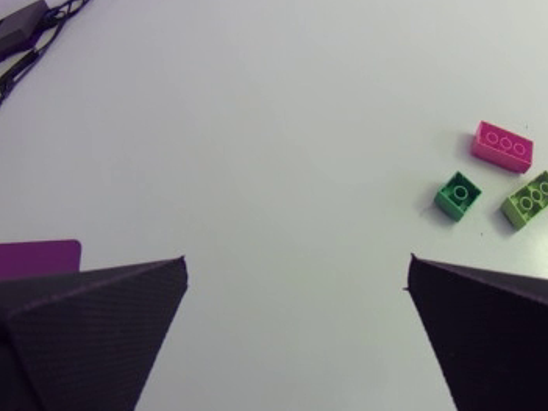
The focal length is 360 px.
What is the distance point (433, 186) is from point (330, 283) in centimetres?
13.3

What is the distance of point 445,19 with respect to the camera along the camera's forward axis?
41.1 centimetres

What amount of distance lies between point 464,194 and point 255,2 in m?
0.41

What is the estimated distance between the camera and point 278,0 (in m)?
0.47

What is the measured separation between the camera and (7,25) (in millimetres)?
534

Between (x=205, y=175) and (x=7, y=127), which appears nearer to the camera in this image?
(x=205, y=175)

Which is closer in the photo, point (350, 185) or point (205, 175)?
point (350, 185)

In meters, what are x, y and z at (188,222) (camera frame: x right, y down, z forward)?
(-0.082, 0.017, 0.331)

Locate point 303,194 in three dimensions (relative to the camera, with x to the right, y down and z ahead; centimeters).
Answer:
(2.7, -1.0, 32.6)

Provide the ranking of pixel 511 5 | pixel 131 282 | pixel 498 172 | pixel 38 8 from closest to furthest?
pixel 131 282
pixel 498 172
pixel 511 5
pixel 38 8

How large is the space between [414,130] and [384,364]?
9.00 inches

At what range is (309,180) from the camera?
0.33 meters

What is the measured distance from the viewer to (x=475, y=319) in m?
0.07

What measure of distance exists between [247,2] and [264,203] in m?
0.34

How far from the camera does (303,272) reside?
11.61 inches

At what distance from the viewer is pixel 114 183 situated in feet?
1.20

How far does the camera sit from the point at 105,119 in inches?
16.18

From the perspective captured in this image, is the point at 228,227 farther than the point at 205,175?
No

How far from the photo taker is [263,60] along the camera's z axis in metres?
0.41

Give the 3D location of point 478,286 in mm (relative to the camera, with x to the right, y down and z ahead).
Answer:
(46, 20, 71)

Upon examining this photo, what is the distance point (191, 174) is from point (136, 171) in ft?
0.22

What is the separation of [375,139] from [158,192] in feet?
0.74

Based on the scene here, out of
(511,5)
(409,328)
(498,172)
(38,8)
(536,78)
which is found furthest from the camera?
(38,8)
